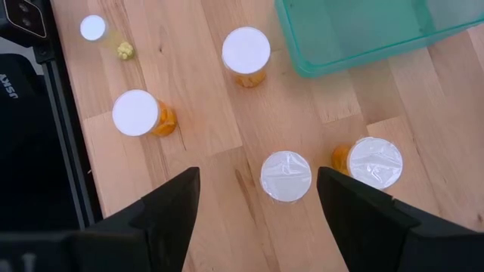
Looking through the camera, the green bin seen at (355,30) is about two hundred eighty-two millimetres away.
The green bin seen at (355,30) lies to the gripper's right.
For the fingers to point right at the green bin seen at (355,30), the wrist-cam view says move up.
